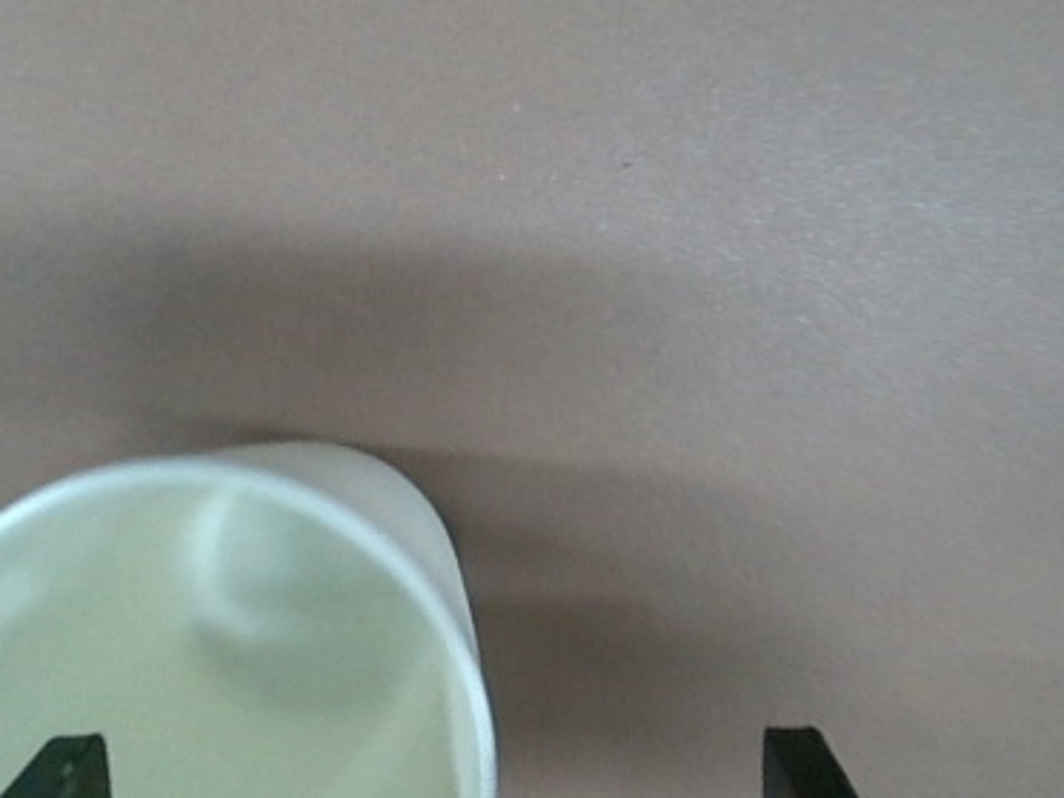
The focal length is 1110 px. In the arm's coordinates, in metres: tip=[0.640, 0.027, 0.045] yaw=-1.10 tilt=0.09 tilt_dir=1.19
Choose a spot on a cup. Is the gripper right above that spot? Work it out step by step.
Cup: at (253, 613)
Spot straight below the gripper: (466, 646)
Offset right in the picture ≈ -0.042 m
Offset up in the picture ≈ 0.007 m
Picture right, in the arm's axes = (cos(yaw), sin(yaw)) = (cos(-1.10), sin(-1.10)) = (0.454, -0.891)
Picture up, in the arm's axes = (-sin(yaw), cos(yaw)) = (0.891, 0.454)
Move = offset right × picture right + offset up × picture up = -0.042 × (0.454, -0.891) + 0.007 × (0.891, 0.454) = (-0.013, 0.041) m
Goal = tip + move = (0.640, 0.027) + (-0.013, 0.041) = (0.627, 0.068) m
Distance to move = √((-0.013)² + 0.041²) = 0.043 m
Lined up (within 0.02 m)? 0.043 ≥ 0.02, so no
